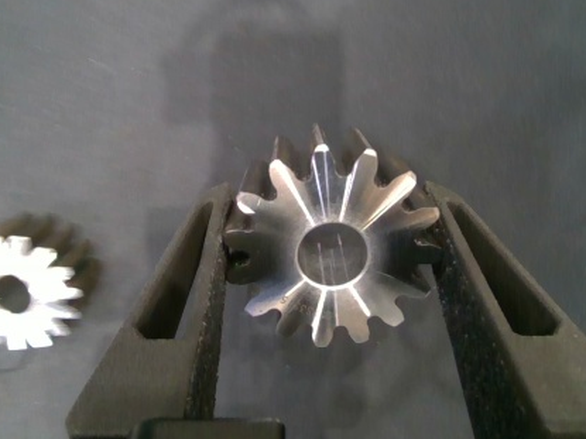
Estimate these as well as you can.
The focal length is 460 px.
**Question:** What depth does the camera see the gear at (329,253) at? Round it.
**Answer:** approximately 0.10 m

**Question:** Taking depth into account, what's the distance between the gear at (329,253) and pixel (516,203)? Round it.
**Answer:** approximately 0.10 m

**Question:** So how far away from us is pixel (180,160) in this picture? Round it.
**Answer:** approximately 0.16 m

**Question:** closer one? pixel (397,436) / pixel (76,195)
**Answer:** pixel (76,195)

